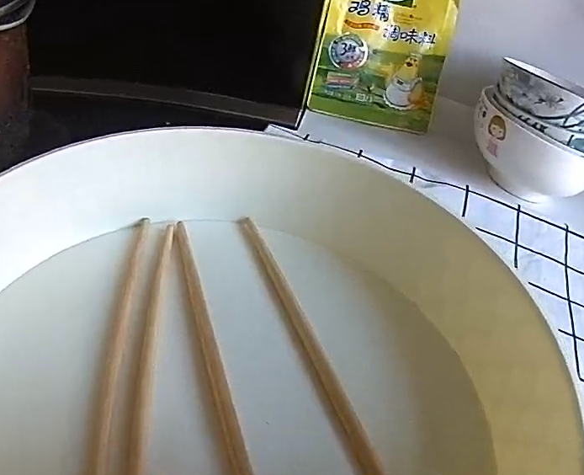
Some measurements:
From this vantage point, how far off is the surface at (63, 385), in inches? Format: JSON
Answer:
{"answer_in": 7.9}
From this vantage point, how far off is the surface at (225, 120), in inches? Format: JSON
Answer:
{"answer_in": 18.2}
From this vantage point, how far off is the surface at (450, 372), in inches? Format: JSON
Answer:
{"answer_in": 9.5}
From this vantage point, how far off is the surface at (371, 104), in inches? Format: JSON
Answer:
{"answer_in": 19.5}
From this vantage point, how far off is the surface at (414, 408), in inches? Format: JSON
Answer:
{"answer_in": 8.7}
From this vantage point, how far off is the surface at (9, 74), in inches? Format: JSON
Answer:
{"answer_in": 9.0}
